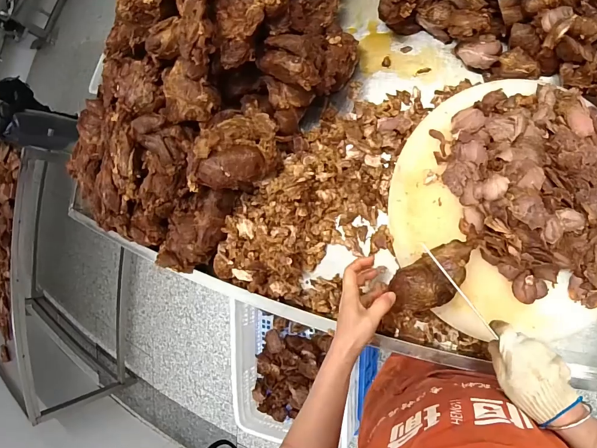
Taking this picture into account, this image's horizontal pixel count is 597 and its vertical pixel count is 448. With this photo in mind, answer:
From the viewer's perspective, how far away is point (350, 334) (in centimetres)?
45.7

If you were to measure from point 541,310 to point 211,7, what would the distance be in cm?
68.6

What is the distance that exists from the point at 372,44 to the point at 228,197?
38.3 centimetres

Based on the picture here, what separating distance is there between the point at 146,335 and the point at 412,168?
6.362 ft

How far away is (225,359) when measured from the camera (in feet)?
5.73

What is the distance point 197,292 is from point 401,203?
1444 millimetres

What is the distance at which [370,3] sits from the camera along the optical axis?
2.094ft

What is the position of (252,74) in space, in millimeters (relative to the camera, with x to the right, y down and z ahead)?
(-94, -255, 614)

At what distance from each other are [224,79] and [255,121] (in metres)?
0.12

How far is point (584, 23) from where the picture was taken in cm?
36.9

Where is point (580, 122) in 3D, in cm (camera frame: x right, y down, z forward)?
(39.8, -15.5, 40.7)

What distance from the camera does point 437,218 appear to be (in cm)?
54.0

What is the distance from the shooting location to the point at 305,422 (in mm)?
419

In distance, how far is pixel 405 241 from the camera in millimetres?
559

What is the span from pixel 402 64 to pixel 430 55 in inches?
2.10

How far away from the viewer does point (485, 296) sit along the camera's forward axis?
51.1cm

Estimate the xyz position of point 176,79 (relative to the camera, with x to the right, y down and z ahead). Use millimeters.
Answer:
(-228, -237, 587)

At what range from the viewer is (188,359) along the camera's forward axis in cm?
185.7
